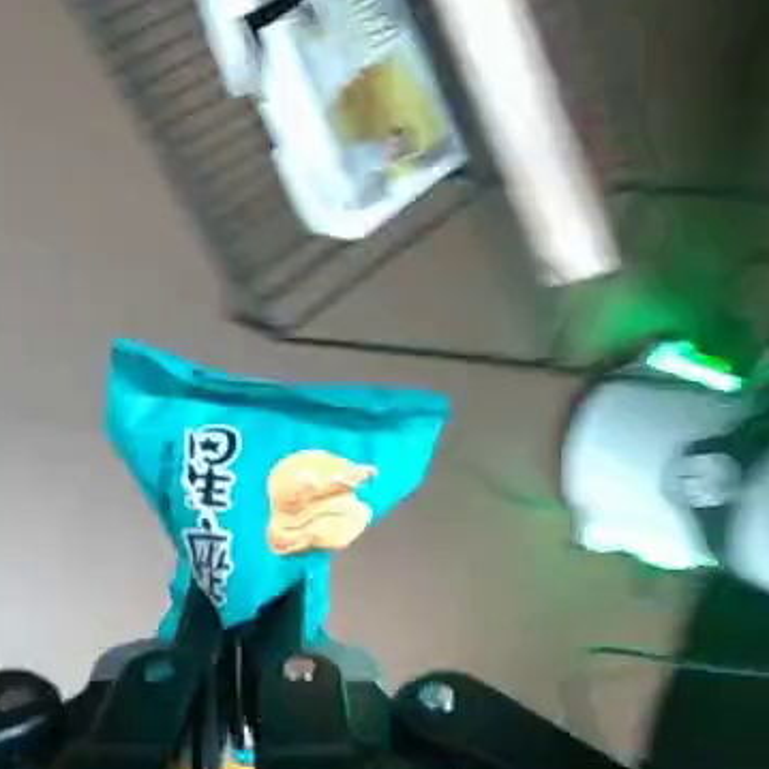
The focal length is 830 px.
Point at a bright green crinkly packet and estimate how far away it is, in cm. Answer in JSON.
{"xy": [264, 474], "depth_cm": 13.4}
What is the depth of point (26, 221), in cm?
44.1
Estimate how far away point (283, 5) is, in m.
0.426
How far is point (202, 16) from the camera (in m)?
0.456
